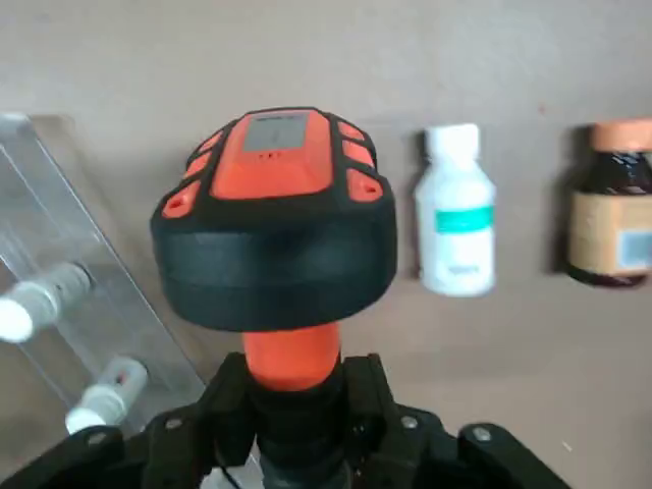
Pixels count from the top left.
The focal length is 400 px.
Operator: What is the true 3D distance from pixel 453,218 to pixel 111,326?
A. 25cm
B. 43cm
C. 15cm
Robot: A.
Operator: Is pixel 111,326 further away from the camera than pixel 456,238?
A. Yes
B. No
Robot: A.
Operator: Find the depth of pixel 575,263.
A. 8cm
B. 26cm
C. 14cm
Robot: B.
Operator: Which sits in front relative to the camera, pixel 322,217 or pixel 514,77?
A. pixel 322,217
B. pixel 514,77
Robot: A.
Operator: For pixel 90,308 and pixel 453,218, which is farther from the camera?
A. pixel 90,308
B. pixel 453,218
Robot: A.
